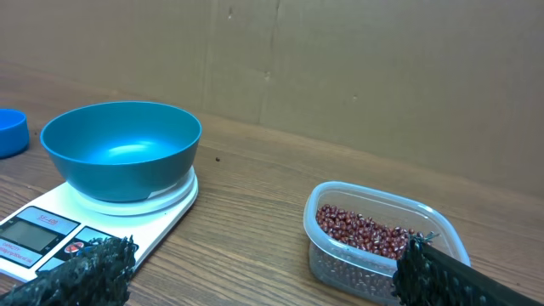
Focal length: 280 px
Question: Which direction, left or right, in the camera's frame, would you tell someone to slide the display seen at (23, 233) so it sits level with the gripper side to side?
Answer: right

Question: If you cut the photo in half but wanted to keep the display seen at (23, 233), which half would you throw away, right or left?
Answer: right

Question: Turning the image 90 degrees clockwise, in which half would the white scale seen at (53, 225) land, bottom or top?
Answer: top

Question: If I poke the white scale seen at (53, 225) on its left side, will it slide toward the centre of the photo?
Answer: yes

